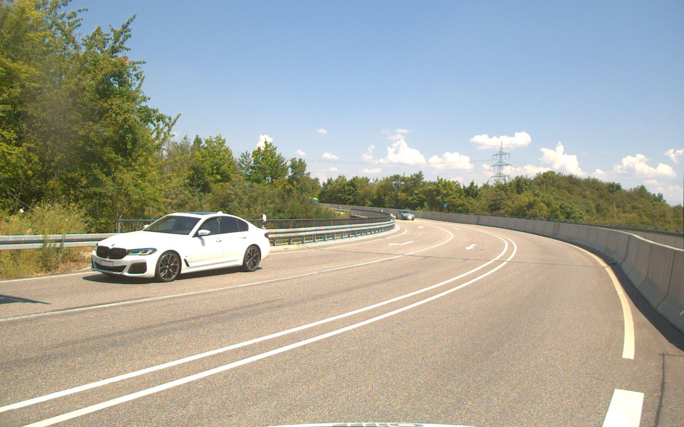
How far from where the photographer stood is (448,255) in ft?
76.4

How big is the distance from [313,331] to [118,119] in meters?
16.4

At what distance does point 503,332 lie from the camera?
8.06 meters

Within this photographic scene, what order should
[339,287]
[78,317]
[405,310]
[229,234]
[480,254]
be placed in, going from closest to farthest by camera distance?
1. [78,317]
2. [405,310]
3. [339,287]
4. [229,234]
5. [480,254]

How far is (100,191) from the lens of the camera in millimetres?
21190

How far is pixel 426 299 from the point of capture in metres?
11.1

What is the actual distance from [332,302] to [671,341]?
540 centimetres

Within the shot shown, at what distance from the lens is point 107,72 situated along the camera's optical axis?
66.9 ft

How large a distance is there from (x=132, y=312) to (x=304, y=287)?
427 centimetres

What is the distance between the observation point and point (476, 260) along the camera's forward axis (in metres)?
21.4

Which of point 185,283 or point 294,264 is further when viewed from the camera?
point 294,264

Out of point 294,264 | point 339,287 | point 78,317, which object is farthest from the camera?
point 294,264

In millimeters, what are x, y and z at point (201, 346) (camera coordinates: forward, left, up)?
(6764, 1716, -1525)

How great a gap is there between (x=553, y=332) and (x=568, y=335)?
0.19 m

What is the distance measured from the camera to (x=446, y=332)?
7936 millimetres

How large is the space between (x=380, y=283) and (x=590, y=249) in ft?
67.1

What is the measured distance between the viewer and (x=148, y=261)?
42.0ft

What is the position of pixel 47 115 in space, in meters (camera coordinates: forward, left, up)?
(21.19, 11.07, 3.33)

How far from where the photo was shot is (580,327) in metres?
8.63

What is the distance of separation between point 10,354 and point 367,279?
911 cm

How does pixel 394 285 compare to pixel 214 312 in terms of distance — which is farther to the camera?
pixel 394 285

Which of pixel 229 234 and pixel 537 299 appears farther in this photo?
pixel 229 234

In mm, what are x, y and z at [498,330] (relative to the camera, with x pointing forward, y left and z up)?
(8260, -2169, -1655)
